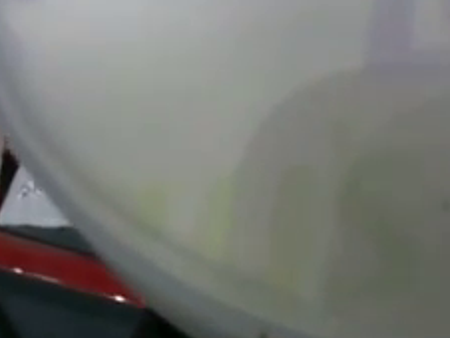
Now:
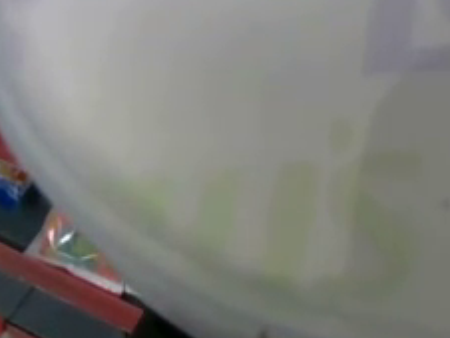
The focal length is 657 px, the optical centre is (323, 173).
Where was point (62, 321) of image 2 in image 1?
out of view
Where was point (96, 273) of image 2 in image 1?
out of view
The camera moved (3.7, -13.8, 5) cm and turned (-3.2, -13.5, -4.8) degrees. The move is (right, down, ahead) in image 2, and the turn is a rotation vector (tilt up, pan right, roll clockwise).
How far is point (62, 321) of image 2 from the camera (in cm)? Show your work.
Match in image 1: out of view, so can't triangulate
Depth by eye ~ 111.2 cm
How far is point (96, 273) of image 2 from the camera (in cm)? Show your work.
Match in image 1: out of view, so can't triangulate
Depth by eye ~ 71.6 cm
